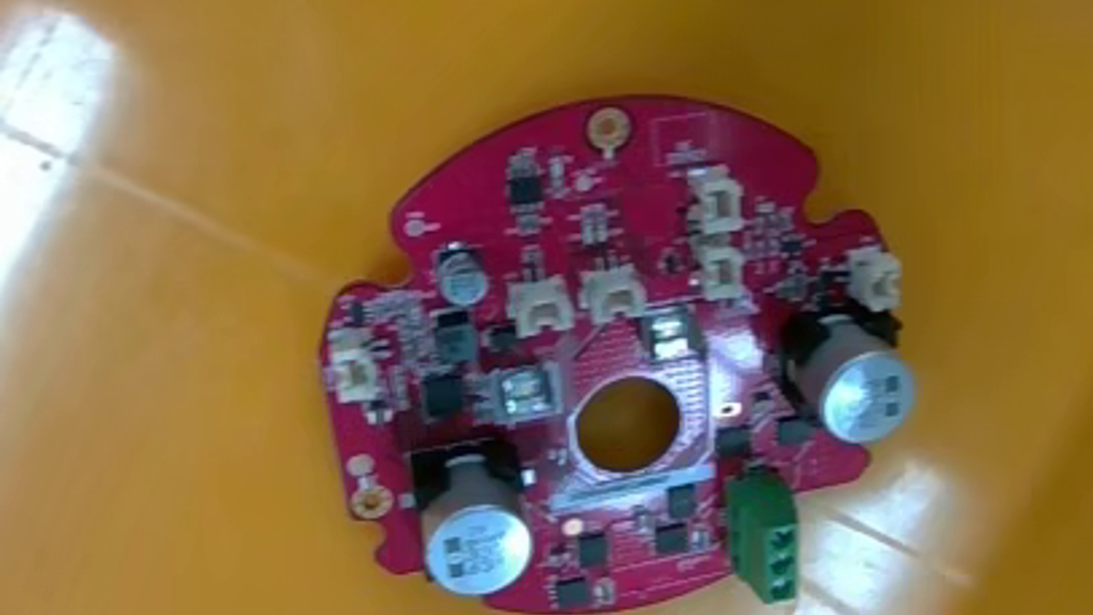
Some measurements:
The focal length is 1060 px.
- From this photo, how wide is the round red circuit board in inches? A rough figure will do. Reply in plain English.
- It measures about 3 inches.
